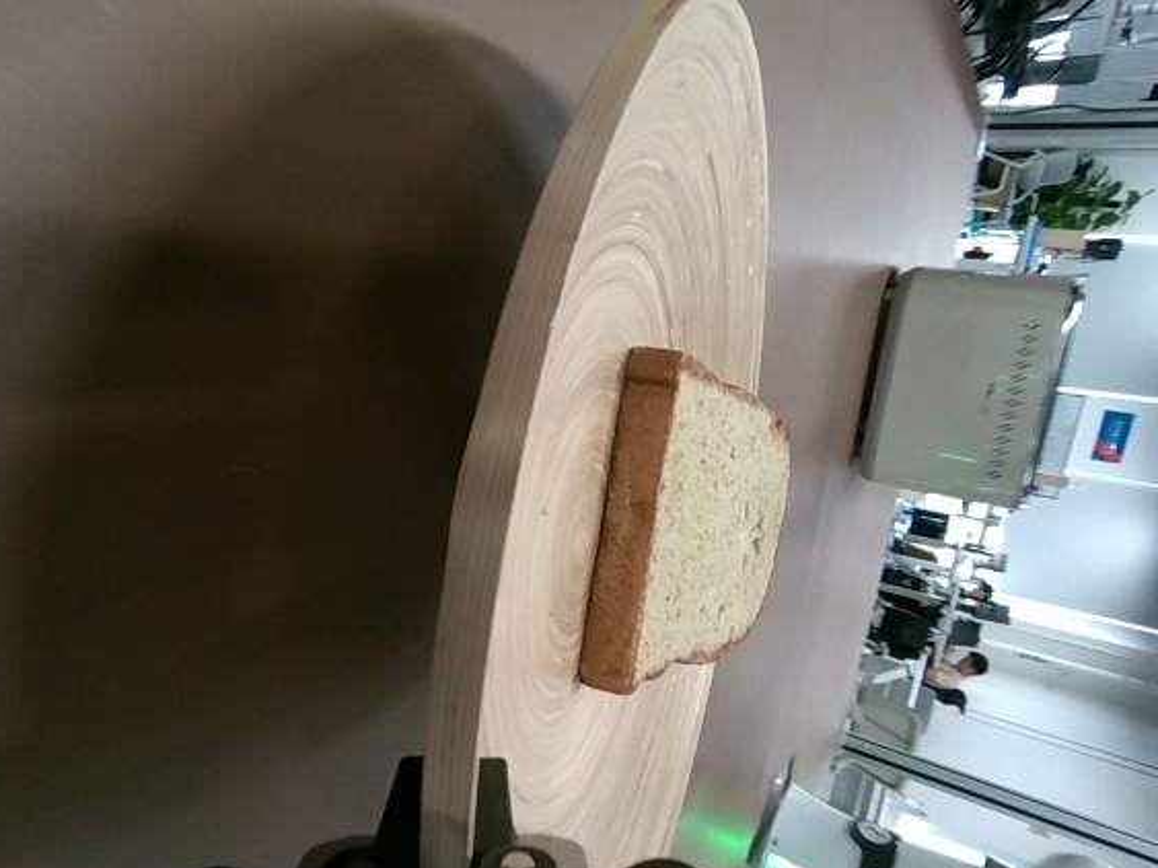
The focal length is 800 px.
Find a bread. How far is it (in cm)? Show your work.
Position in the image: (690, 521)
Endpoints: (668, 667), (713, 377)
Size in the image = sqrt((713 - 668)^2 + (667 - 377)^2) = 293 px
Physical size ≈ 9.7 cm
Depth = focal length * physical size / size in the image = 800 * 9.7 / 293 = 26.5 cm
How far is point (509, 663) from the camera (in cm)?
19.5
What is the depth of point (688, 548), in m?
0.260
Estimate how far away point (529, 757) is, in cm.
22.2
